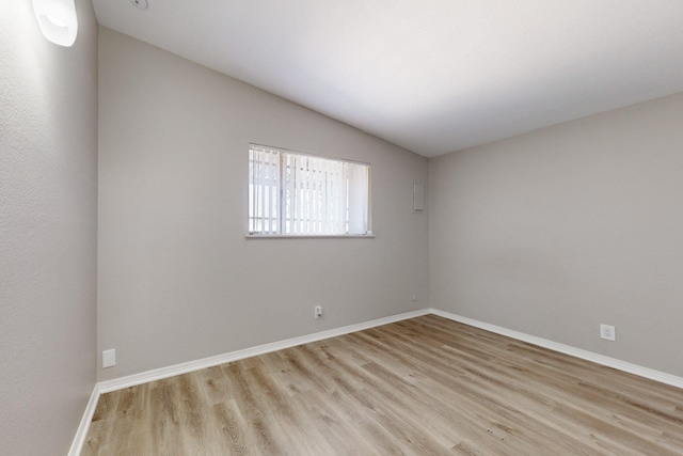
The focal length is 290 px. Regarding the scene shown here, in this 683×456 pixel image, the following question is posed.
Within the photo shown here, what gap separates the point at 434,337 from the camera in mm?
3234

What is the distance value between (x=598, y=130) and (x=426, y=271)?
8.12 ft

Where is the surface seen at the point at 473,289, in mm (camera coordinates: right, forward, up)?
(1709, 3699, -802)

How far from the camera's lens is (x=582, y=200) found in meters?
2.75

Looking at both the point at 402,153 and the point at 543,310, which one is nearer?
the point at 543,310

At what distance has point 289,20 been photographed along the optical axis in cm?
193

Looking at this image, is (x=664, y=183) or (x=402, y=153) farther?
(x=402, y=153)

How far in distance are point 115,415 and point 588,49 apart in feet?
12.7

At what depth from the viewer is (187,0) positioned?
1.85m

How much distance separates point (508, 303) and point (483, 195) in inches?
52.0

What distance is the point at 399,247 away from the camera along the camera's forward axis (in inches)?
155

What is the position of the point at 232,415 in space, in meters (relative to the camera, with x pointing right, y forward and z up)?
(-0.71, 1.85, -1.22)

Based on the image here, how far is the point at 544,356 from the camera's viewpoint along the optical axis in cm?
274

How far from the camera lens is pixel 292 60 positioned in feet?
7.66

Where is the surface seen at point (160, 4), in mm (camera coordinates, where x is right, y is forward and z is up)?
(-1218, 1922, 1502)

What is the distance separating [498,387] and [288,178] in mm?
2649

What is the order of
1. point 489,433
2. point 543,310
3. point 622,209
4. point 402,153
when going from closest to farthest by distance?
point 489,433
point 622,209
point 543,310
point 402,153

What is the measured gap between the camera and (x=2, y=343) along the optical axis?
0.82 meters

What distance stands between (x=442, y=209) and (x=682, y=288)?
2.34m

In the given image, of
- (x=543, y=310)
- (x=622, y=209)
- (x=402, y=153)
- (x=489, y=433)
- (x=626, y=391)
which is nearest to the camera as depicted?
(x=489, y=433)

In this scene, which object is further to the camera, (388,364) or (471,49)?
(388,364)

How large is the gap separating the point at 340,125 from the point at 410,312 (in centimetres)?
267

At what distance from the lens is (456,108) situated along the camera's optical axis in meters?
2.76
